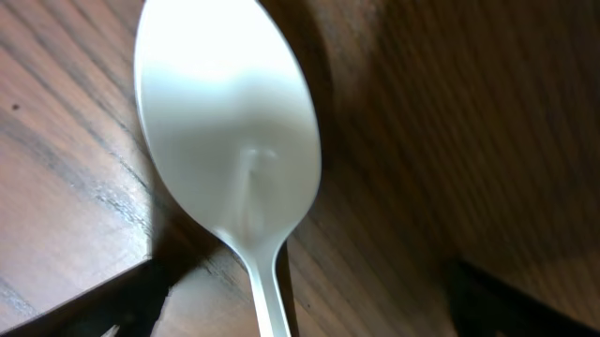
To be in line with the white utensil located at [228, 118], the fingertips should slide 16mm left.
